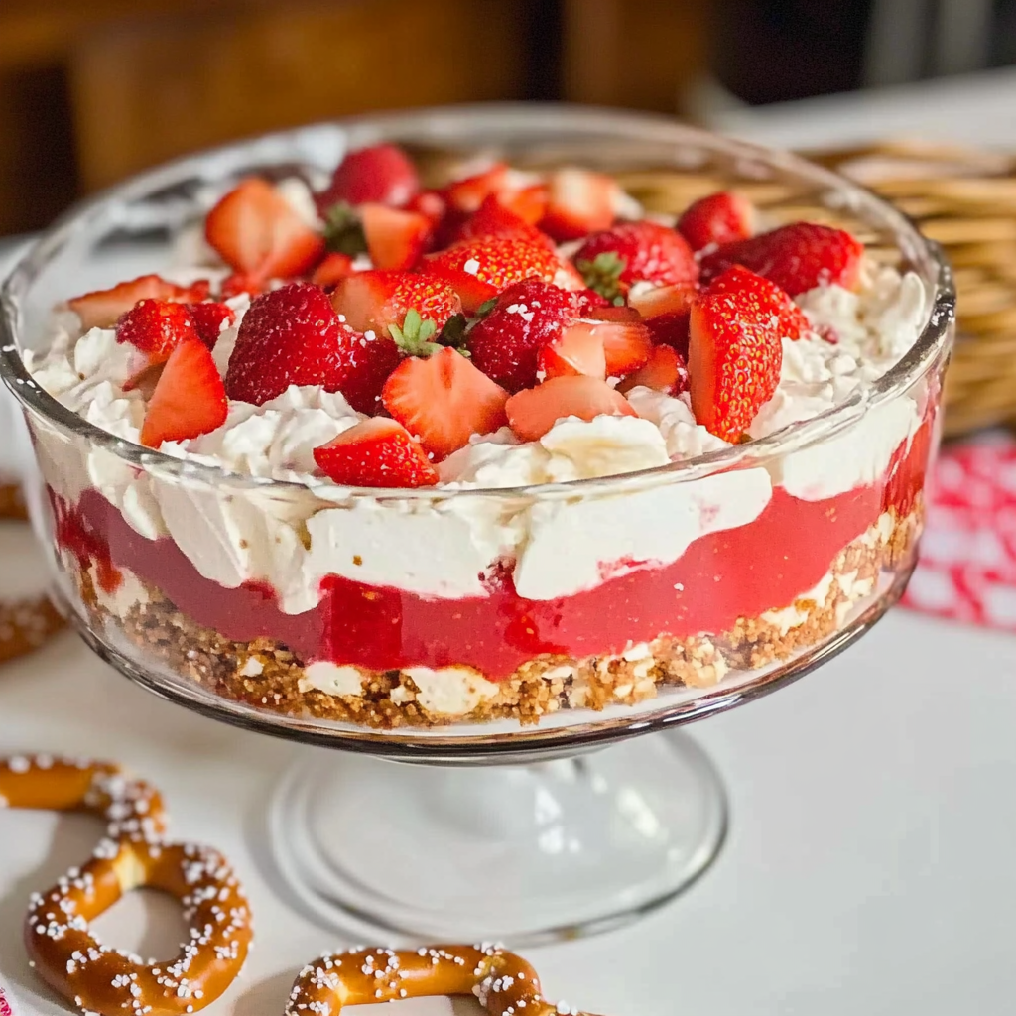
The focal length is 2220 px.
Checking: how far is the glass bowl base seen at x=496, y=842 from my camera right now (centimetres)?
approx. 56.0 centimetres
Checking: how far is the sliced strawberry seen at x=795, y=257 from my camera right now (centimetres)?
approx. 54.6 centimetres
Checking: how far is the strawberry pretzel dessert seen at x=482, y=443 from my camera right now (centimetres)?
approx. 46.9 centimetres
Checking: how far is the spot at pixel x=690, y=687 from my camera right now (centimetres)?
approx. 47.0 centimetres
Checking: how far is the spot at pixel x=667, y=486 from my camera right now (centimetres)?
approx. 44.1 centimetres
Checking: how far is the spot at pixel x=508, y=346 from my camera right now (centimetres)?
approx. 49.0 centimetres
